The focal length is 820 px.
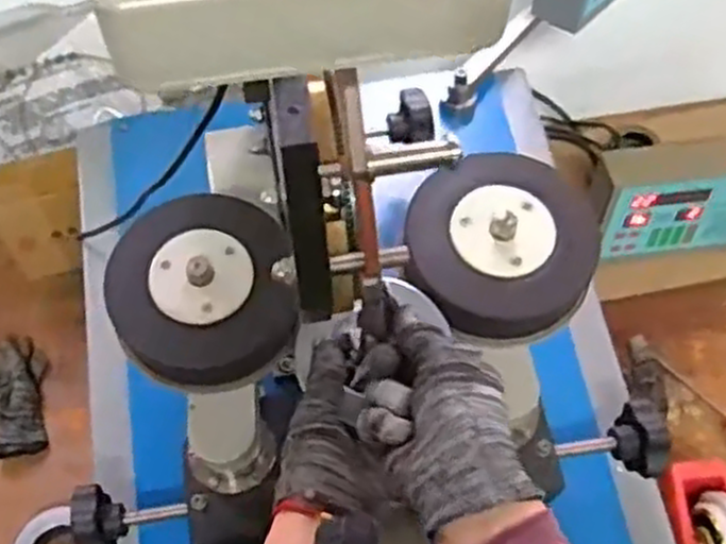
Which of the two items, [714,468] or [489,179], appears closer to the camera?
[489,179]

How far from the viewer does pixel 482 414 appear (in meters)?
0.412

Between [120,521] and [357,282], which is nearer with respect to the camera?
[357,282]

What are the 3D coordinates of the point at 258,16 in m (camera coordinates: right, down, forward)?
(-0.028, -0.065, 0.216)

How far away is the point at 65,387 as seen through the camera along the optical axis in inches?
39.18

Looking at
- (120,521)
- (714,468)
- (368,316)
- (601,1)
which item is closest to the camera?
(368,316)

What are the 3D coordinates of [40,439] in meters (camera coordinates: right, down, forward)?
(-0.384, 0.199, 0.935)

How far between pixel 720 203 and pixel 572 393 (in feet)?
1.320

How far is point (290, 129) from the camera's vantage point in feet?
1.376

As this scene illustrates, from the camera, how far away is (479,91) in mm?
927

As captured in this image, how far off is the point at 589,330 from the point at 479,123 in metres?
0.249

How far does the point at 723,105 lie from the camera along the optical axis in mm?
1241

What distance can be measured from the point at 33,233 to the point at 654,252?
778mm

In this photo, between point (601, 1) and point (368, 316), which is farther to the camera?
point (601, 1)

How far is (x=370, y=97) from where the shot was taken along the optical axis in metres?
0.939

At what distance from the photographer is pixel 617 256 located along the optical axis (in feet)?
3.505

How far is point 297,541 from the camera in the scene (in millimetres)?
447

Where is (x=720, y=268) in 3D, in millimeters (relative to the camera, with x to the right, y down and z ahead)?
(448, -1, 1079)

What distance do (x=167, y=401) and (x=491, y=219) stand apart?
0.331 meters

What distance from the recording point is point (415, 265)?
1.882 feet

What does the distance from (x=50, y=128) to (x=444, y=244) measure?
58.5 centimetres

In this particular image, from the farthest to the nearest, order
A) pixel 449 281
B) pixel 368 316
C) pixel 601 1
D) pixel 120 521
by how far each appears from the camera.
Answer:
pixel 601 1 → pixel 120 521 → pixel 449 281 → pixel 368 316

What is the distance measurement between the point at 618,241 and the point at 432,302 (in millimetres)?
549
